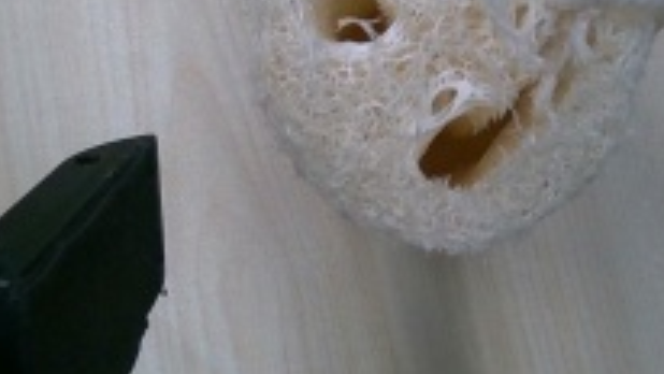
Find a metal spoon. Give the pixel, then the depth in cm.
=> I don't see any metal spoon in this image.
What's the depth of the point at column 359, row 240 in this frame, in cm?
=> 18.0 cm
Give the pixel coordinates of the loofah.
=> column 459, row 40
